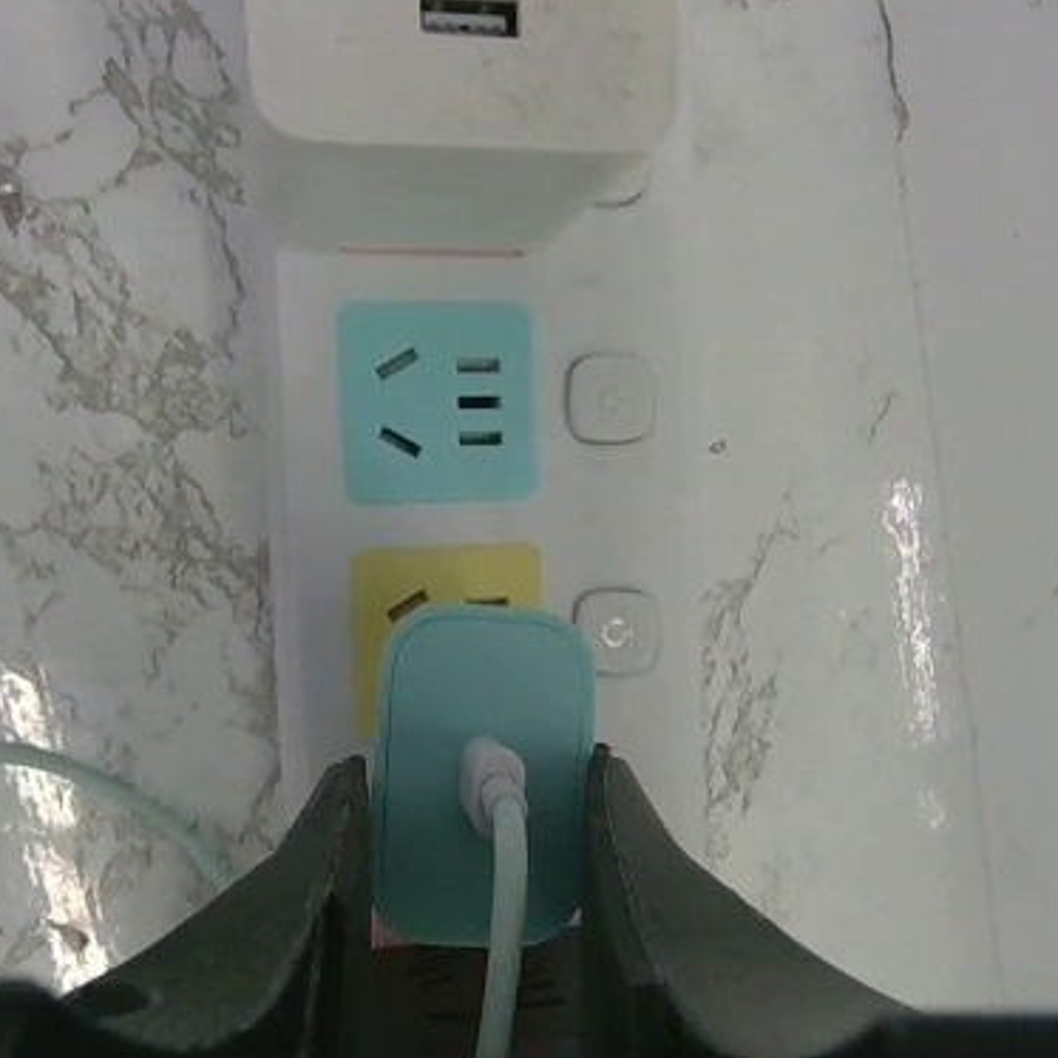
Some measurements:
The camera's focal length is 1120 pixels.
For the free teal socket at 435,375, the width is 33 millimetres.
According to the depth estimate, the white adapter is 134 millimetres from the camera.
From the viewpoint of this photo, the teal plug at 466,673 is 139 millimetres away.
